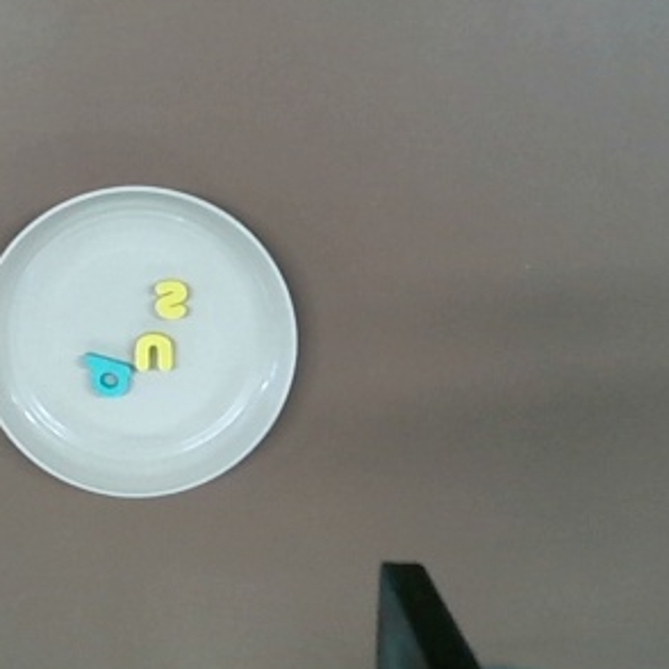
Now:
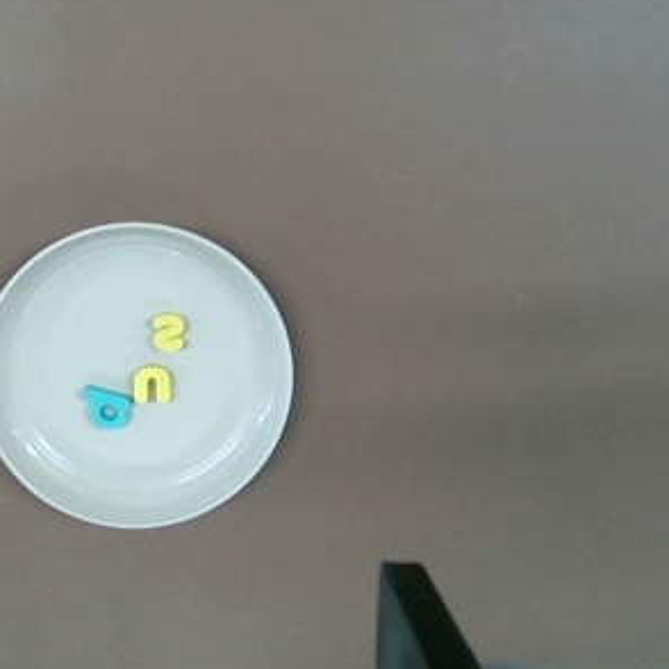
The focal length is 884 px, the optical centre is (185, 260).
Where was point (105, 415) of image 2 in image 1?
[106, 383]
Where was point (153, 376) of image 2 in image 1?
[155, 344]
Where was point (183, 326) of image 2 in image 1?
[185, 293]
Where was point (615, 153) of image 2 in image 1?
[627, 120]
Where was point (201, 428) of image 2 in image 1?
[203, 397]
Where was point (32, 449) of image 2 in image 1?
[32, 417]
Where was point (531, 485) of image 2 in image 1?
[536, 457]
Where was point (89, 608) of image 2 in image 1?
[88, 579]
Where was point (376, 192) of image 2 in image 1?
[384, 157]
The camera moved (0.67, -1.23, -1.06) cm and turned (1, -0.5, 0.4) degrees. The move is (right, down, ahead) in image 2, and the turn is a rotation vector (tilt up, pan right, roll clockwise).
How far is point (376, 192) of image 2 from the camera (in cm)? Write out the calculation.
In image 1: (384, 157)
Lens distortion: small
Without the rotation = (384, 157) rotated by (-1, 0.5, -0.4) degrees = (391, 171)
Parallax in y = 171 - 192 = -21 px
Pixels from centre = 171 - 260 = -89 px
Depth = (focal length * move down - pixels from centre * move ahead) / parallax = (884 * (-1.23) - (-89) * (-1.06)) / (-21) = (-1087.32 - 94.34) / (-21) = -1181.66 / (-21) = 56.3 cm
